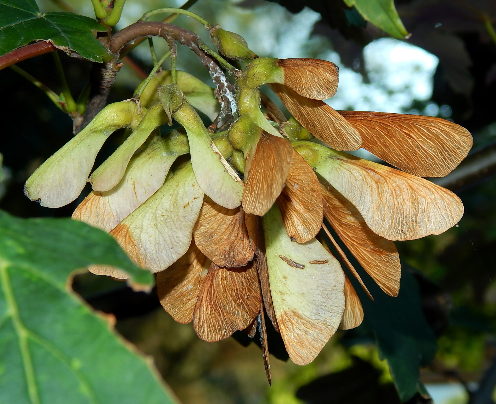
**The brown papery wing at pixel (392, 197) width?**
0.5 inches

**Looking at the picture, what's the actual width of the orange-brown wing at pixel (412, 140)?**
0.4 inches

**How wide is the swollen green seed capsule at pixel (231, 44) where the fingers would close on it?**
0.2 inches

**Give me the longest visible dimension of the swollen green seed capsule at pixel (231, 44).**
0.4 inches

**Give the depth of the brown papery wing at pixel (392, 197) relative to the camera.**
5.0 inches

